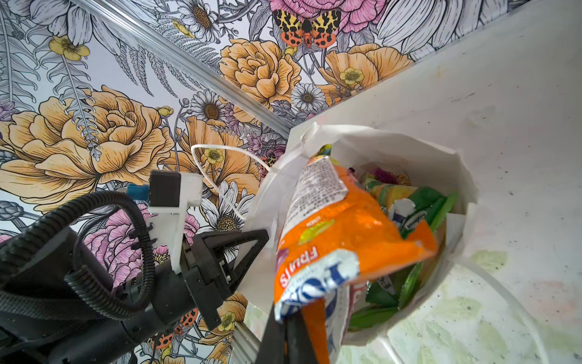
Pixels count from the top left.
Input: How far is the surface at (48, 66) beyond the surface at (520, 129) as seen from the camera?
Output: 195 millimetres
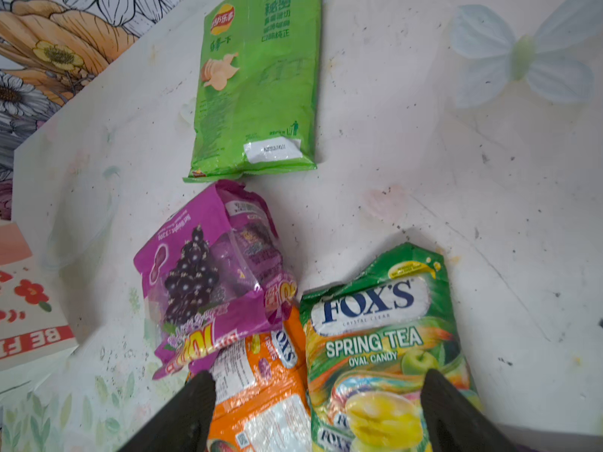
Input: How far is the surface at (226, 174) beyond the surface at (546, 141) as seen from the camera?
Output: 127 millimetres
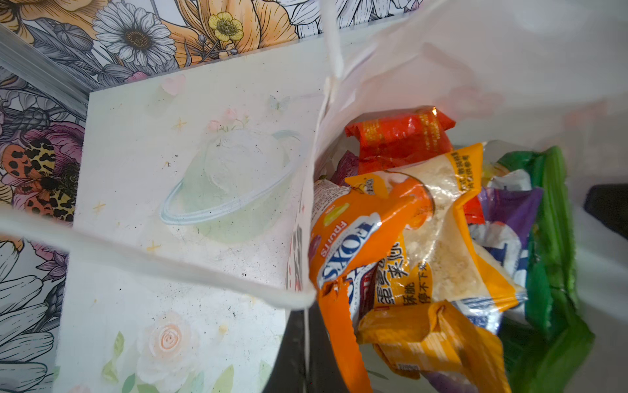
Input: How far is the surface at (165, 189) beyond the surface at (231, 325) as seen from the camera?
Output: 70 millimetres
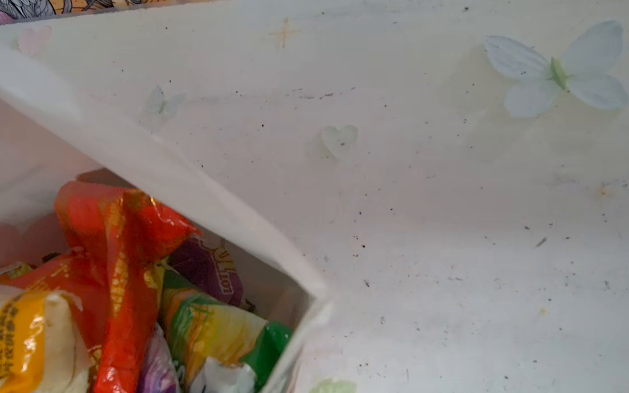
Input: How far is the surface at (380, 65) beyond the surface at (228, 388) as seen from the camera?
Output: 300 millimetres
